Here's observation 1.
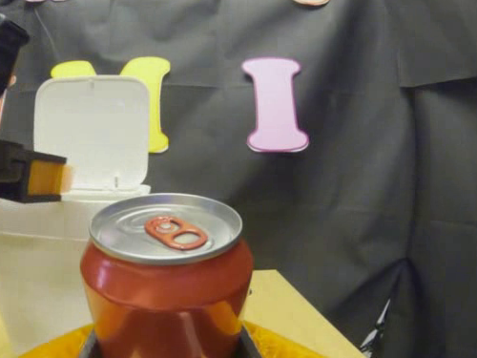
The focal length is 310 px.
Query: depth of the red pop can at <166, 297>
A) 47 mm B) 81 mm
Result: B) 81 mm
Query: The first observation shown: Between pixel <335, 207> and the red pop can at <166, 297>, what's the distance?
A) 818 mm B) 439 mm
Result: A) 818 mm
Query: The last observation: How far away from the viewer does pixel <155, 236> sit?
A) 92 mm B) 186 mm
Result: A) 92 mm
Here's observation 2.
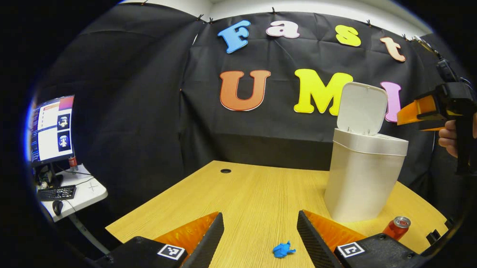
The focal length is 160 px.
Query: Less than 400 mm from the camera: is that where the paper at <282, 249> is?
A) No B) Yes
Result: B) Yes
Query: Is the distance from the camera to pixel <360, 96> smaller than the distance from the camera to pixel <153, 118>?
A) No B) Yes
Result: B) Yes
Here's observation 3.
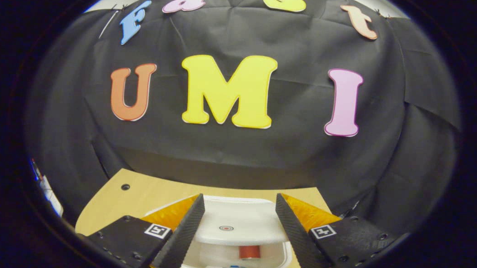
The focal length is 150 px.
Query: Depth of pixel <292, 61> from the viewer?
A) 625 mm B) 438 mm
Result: B) 438 mm
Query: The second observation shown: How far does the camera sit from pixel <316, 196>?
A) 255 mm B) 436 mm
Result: B) 436 mm
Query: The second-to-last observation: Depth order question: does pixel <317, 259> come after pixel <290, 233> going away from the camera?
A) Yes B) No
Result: B) No
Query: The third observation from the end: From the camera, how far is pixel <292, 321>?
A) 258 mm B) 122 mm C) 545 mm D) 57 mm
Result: C) 545 mm
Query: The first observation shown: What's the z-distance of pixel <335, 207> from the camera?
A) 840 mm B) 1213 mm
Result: A) 840 mm
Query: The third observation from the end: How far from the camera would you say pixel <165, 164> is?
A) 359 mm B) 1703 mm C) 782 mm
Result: C) 782 mm
